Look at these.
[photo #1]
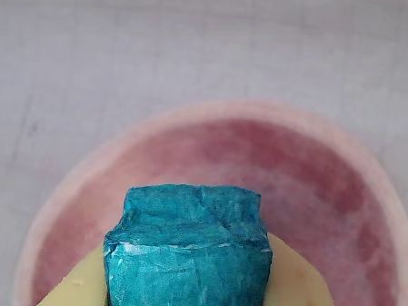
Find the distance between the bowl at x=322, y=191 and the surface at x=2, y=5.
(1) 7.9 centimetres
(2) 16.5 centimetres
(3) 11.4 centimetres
3
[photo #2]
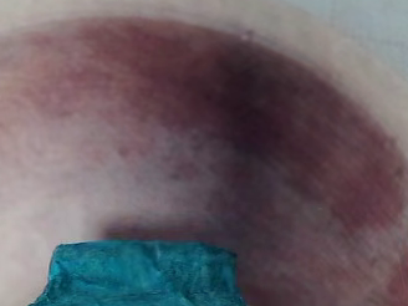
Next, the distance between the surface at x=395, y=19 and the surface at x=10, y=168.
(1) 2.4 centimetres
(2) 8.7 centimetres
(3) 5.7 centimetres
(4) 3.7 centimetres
3
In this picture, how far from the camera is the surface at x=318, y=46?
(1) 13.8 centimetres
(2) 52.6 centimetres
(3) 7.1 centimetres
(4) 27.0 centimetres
1
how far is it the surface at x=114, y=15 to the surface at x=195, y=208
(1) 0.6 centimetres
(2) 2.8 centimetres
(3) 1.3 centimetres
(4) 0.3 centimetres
2
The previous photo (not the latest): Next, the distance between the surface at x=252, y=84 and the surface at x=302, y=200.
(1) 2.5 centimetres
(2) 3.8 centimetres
2
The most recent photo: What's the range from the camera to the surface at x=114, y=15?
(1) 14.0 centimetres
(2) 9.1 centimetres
1
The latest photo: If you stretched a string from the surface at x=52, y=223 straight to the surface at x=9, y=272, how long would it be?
1.0 centimetres
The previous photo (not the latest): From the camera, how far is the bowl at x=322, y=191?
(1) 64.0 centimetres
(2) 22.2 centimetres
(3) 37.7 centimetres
2
